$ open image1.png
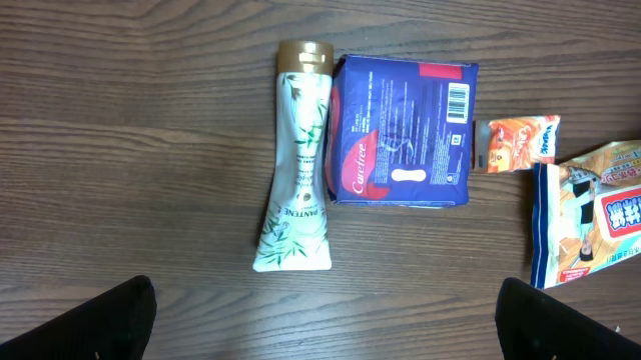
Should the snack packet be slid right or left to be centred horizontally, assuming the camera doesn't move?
left
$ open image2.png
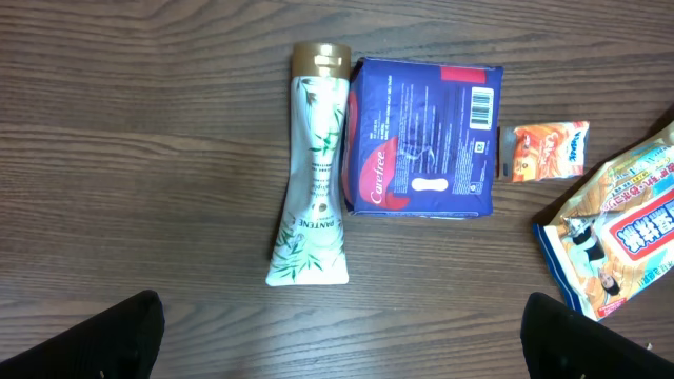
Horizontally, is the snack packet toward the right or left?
right
